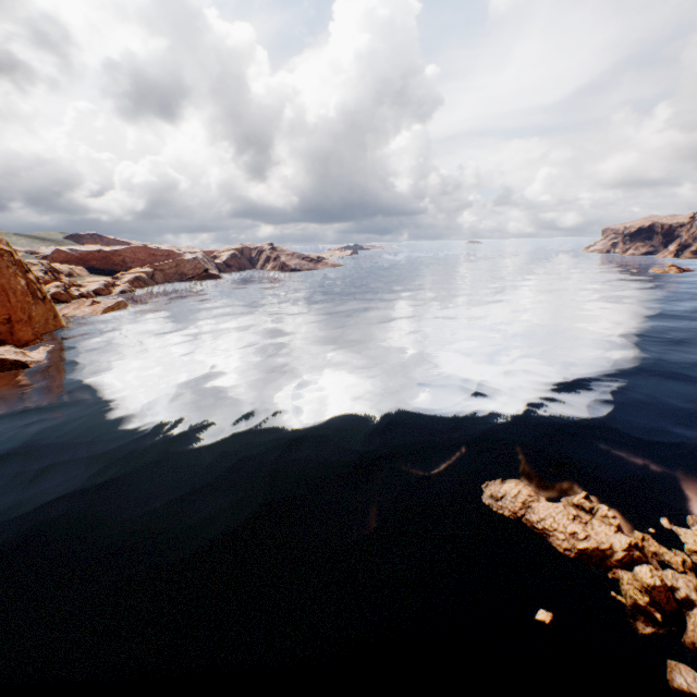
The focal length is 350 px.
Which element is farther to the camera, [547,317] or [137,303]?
[137,303]

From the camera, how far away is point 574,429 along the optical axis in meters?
22.1

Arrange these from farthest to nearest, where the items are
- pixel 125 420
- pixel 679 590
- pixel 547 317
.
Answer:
pixel 547 317, pixel 125 420, pixel 679 590

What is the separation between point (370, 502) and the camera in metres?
16.8

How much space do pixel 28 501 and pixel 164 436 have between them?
23.3ft

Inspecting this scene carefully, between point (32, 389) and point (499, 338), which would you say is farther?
point (499, 338)

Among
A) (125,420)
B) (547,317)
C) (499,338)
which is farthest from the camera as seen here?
(547,317)

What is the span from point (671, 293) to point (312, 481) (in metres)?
76.9

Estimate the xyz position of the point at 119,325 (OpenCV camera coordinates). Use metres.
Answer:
(-36.82, -3.76, 55.97)

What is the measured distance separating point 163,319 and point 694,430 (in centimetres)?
6487

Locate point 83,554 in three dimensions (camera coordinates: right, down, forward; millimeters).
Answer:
(-11087, 8628, 14570)

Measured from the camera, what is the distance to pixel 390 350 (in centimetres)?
3856

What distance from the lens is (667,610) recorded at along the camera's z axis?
11172 millimetres

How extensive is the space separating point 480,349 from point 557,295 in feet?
125

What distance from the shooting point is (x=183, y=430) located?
2383 centimetres

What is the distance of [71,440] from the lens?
914 inches

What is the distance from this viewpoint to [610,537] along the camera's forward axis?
1353 cm

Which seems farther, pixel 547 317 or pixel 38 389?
pixel 547 317

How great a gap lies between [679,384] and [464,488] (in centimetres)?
2314

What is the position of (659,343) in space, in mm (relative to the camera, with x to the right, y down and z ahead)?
(33178, -523, 37188)

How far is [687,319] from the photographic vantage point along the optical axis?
4588 cm

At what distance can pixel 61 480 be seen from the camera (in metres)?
19.2

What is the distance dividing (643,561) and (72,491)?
25999 millimetres
